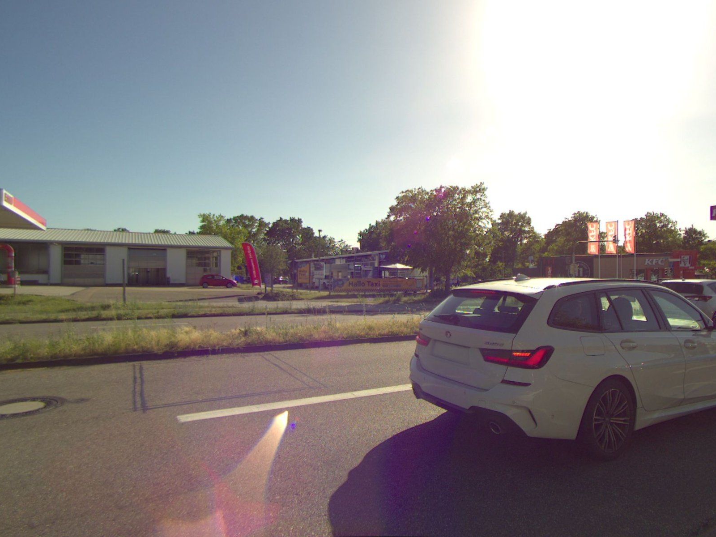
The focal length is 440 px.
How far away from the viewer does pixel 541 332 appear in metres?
3.32

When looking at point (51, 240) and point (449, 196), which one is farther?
point (51, 240)

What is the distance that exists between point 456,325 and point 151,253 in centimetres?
5499

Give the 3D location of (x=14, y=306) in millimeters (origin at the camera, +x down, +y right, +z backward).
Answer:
(1639, -15213, -20646)

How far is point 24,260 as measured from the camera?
155 ft

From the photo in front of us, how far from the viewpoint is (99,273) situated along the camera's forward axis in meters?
50.5

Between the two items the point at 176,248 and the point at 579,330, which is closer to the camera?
the point at 579,330

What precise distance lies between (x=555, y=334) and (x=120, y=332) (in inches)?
294

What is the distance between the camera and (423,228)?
3032cm

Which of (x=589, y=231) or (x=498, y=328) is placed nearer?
(x=498, y=328)

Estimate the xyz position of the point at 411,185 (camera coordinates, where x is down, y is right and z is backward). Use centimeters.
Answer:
(-567, 379, -3108)

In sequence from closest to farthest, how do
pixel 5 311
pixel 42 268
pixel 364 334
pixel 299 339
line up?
1. pixel 299 339
2. pixel 364 334
3. pixel 5 311
4. pixel 42 268

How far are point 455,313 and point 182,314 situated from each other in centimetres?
1767

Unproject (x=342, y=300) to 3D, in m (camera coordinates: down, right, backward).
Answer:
(1.96, -0.93, -28.60)

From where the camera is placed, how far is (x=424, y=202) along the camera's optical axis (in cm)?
3041

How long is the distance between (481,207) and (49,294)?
28203 mm

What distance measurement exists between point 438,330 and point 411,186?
28147 millimetres

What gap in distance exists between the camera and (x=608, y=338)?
358cm

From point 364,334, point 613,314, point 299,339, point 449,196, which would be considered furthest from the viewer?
point 449,196

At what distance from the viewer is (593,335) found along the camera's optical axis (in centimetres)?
354

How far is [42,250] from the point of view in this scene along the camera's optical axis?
48.0 metres

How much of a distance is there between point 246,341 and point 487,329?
608 centimetres

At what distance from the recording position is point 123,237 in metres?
52.1
